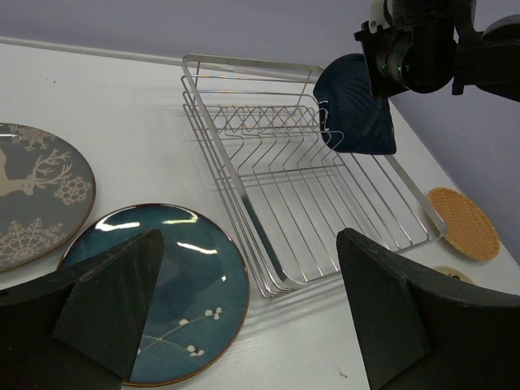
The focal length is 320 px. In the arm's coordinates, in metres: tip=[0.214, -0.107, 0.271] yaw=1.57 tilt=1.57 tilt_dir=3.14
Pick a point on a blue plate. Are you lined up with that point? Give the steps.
Blue plate: pixel (201, 296)
Going straight down, the gripper lands at: (175, 355)
Offset right in the image ≈ 0.020 m
Offset up in the image ≈ 0.071 m
Image right, in the arm's axes = (cos(yaw), sin(yaw)) = (cos(1.57), sin(1.57)) = (0.001, 1.000)
Image up, in the arm's axes = (-sin(yaw), cos(yaw)) = (-1.000, 0.001)
Move = offset right · image right + offset up · image up = 0.020 · (0.001, 1.000) + 0.071 · (-1.000, 0.001) = (-0.071, 0.020) m
Target = tip + move = (0.214, -0.107) + (-0.071, 0.020) = (0.143, -0.087) m
Length of the move = √((-0.071)² + 0.020²) = 0.074 m
Lined up (within 0.02 m)? 0.074 ≥ 0.02, so no
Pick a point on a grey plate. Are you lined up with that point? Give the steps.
Grey plate: pixel (47, 184)
Going straight down, the gripper lands at: (175, 355)
Offset right in the image ≈ -0.191 m
Offset up in the image ≈ 0.184 m
Image right, in the arm's axes = (cos(yaw), sin(yaw)) = (cos(1.57), sin(1.57)) = (0.001, 1.000)
Image up, in the arm's axes = (-sin(yaw), cos(yaw)) = (-1.000, 0.001)
Move = offset right · image right + offset up · image up = -0.191 · (0.001, 1.000) + 0.184 · (-1.000, 0.001) = (-0.184, -0.191) m
Target = tip + move = (0.214, -0.107) + (-0.184, -0.191) = (0.030, -0.298) m
Length of the move = √((-0.184)² + (-0.191)²) = 0.265 m
Lined up (within 0.02 m)? 0.265 ≥ 0.02, so no
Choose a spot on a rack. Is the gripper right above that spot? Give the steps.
Rack: pixel (291, 191)
Going straight down, the gripper lands at: (175, 355)
Offset right in the image ≈ 0.155 m
Offset up in the image ≈ 0.281 m
Image right, in the arm's axes = (cos(yaw), sin(yaw)) = (cos(1.57), sin(1.57)) = (0.001, 1.000)
Image up, in the arm's axes = (-sin(yaw), cos(yaw)) = (-1.000, 0.001)
Move = offset right · image right + offset up · image up = 0.155 · (0.001, 1.000) + 0.281 · (-1.000, 0.001) = (-0.281, 0.155) m
Target = tip + move = (0.214, -0.107) + (-0.281, 0.155) = (-0.067, 0.048) m
Length of the move = √((-0.281)² + 0.155²) = 0.321 m
Lined up (within 0.02 m)? 0.321 ≥ 0.02, so no
